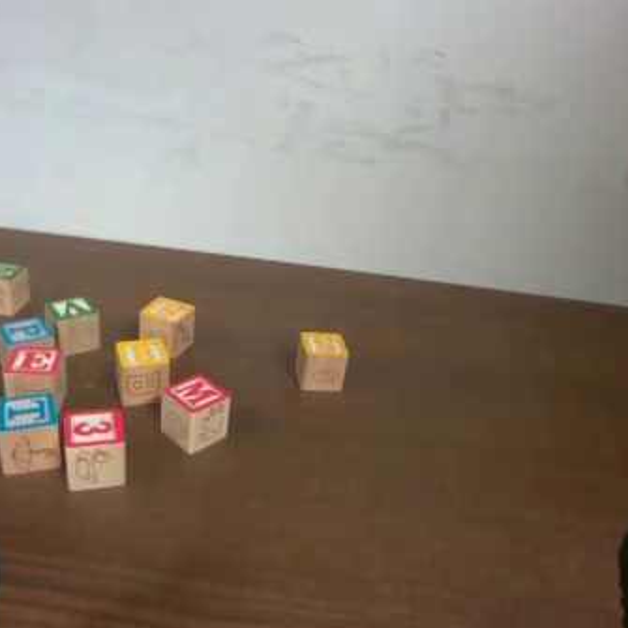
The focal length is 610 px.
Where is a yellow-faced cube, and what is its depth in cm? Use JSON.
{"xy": [165, 315], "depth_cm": 43.8}
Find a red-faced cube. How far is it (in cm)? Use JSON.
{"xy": [32, 373], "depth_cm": 36.2}
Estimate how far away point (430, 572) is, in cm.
30.9
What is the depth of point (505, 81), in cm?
53.5
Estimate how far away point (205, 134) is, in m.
0.56
